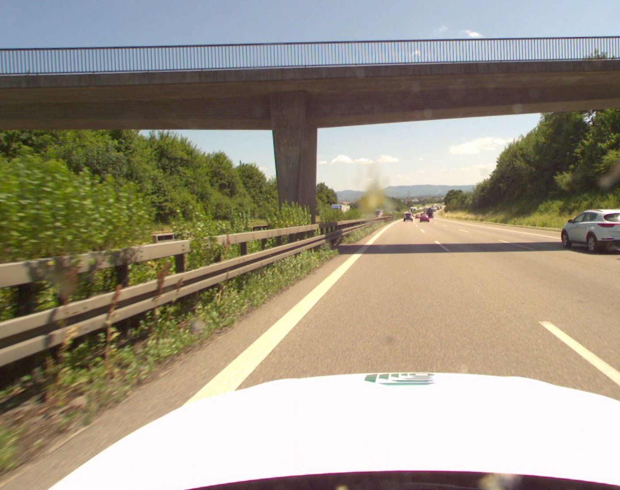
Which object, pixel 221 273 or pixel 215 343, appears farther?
pixel 221 273

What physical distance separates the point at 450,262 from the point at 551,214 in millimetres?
36621

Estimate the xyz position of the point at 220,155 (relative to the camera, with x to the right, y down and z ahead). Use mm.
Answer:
(-13537, -14217, 71451)

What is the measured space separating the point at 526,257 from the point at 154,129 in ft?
54.3

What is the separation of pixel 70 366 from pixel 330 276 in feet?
22.1

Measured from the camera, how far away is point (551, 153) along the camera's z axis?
5440 cm

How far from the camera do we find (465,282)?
9099mm

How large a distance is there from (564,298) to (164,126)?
1750 centimetres

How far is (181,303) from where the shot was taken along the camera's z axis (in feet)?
22.8

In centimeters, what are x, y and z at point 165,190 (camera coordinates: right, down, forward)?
(-1472, -584, 4912)

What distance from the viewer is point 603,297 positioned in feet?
22.6

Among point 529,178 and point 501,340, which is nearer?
point 501,340

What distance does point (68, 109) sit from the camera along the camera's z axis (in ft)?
62.4

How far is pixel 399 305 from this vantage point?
23.2 feet

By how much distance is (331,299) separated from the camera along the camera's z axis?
7.98 meters

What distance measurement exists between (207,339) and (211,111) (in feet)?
48.2

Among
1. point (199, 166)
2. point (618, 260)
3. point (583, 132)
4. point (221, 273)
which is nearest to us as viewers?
point (221, 273)

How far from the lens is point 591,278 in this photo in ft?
29.2

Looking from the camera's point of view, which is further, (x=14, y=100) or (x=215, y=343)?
(x=14, y=100)

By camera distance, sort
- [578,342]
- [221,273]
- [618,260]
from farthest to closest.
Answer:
[618,260] → [221,273] → [578,342]

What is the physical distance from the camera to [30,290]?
14.2ft

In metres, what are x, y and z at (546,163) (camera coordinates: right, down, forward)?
(33.91, -11.44, 55.69)

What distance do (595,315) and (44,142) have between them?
4313cm
